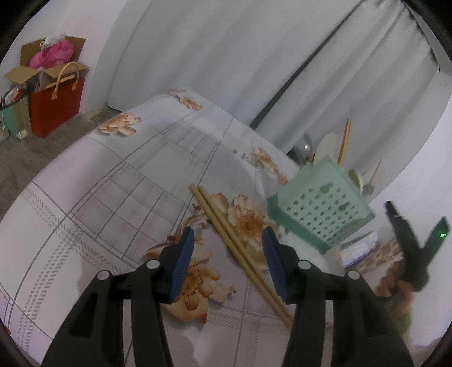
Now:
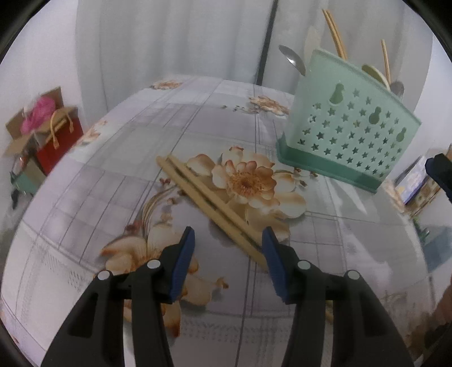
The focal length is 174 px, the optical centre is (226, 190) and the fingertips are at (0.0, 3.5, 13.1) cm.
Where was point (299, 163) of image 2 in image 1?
[280, 220]
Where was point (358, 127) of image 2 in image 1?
[329, 210]
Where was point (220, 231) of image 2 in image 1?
[232, 255]
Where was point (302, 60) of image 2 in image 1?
[313, 151]
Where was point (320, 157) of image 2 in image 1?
[296, 221]
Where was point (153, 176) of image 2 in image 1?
[187, 199]
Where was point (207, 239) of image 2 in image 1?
[225, 259]
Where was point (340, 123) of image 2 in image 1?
[319, 204]
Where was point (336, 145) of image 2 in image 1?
[310, 217]
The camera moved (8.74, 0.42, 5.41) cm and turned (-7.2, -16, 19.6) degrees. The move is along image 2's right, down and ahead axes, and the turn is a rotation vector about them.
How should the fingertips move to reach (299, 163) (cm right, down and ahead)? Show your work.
In image 1: (280, 220)
Lens distortion: small
With the camera's turn undone = (280, 220) rotated by (7.2, 16, -19.6) degrees = (343, 169)
Parallax in x = 343 - 299 = 44 px
Pixels from centre = 343 - 226 = 117 px
Depth = (focal length * move right - pixels from centre * move ahead) / parallax = (174 * 8.74 - 117 * 5.41) / 44 = (1520.76 - 632.97) / 44 = 887.79 / 44 = 20.2 cm
Right of the camera: about 9.1 cm
Down from the camera: about -3.4 cm
Offset = (right, down, depth) - fingertips = (9.1, -3.4, 20.2) - (0.0, 3.5, 13.1) = (9.1, -6.9, 7.1) cm
Between the fingers? no
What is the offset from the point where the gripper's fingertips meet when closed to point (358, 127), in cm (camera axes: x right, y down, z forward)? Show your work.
In image 1: (329, 210)
Lens distortion: too large to triangulate
Depth by eye: about 14.8 cm
Right of the camera: about 15.2 cm
Down from the camera: about -7.4 cm
Offset = (right, down, depth) - fingertips = (15.2, -7.4, 14.8) - (0.0, 3.5, 13.1) = (15.2, -10.9, 1.7) cm
Between the fingers? no
